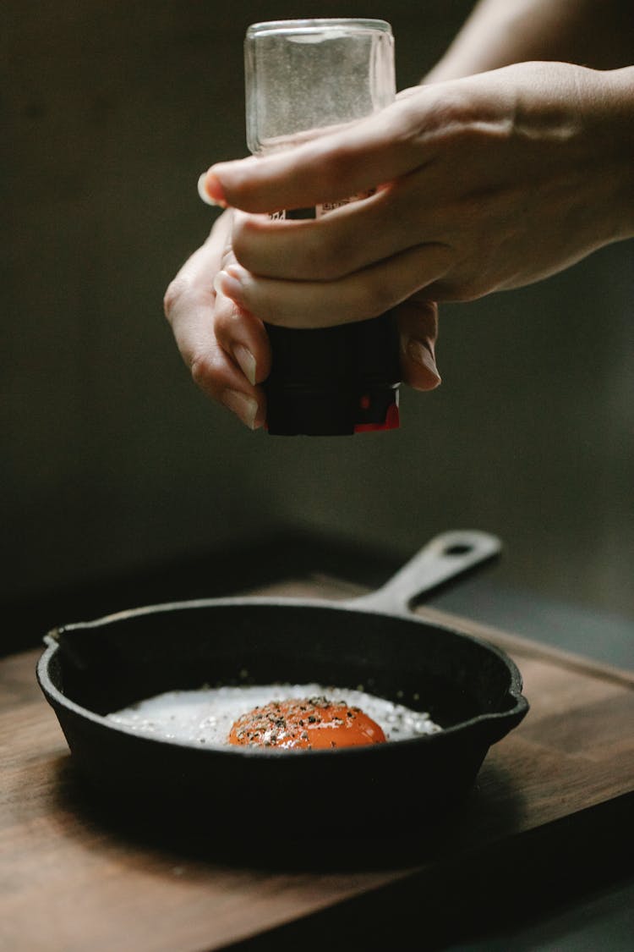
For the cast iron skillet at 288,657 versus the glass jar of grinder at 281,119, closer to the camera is the glass jar of grinder.
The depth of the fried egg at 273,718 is 54.8 centimeters.
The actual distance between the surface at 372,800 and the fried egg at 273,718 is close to 8.2 centimeters.
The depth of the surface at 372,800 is 47.4 centimeters.
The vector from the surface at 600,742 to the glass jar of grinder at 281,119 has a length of 24.8 centimeters.
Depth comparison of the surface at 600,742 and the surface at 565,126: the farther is the surface at 600,742.
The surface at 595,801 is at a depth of 51.3 centimeters.
